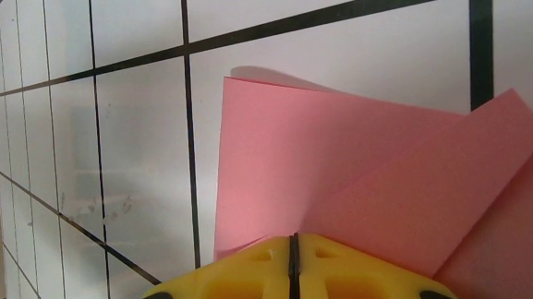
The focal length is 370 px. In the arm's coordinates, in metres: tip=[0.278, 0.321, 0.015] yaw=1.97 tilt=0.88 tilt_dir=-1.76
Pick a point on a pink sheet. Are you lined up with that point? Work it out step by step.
Pink sheet: pixel (362, 172)
Spot straight below the gripper: (309, 249)
Error right in the picture ≈ 0.020 m
Error up in the picture ≈ 0.023 m
Picture right, in the arm's axes = (cos(yaw), sin(yaw)) = (cos(1.97), sin(1.97)) = (-0.389, 0.921)
Picture up, in the arm's axes = (-sin(yaw), cos(yaw)) = (-0.921, -0.389)
Move = error right × picture right + error up × picture up = 0.020 × (-0.389, 0.921) + 0.023 × (-0.921, -0.389) = (-0.029, 0.009) m
Goal = tip + move = (0.278, 0.321) + (-0.029, 0.009) = (0.249, 0.330) m
Length of the move = √((-0.029)² + 0.009²) = 0.030 m
Lined up (within 0.02 m)? 0.030 ≥ 0.02, so no
